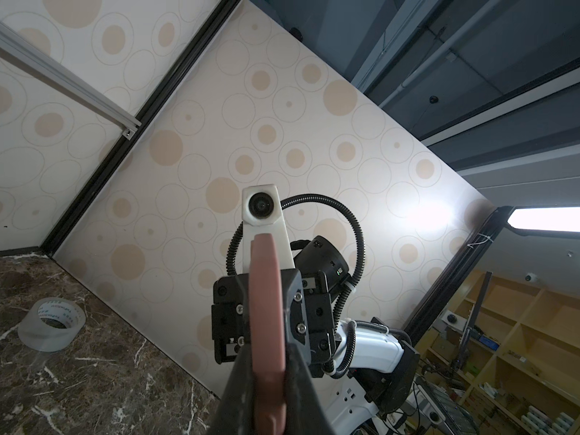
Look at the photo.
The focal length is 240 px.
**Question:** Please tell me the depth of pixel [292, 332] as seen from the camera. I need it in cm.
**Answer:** About 18.1 cm from the camera.

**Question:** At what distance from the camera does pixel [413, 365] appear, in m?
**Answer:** Depth: 0.438 m.

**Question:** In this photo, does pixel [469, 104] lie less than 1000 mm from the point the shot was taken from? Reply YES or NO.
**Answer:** NO

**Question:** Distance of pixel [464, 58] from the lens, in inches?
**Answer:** About 104.6 in.

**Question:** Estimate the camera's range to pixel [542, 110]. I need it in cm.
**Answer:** It's roughly 226.5 cm from the lens.

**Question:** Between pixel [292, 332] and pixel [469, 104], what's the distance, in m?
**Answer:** Just about 3.737 m.

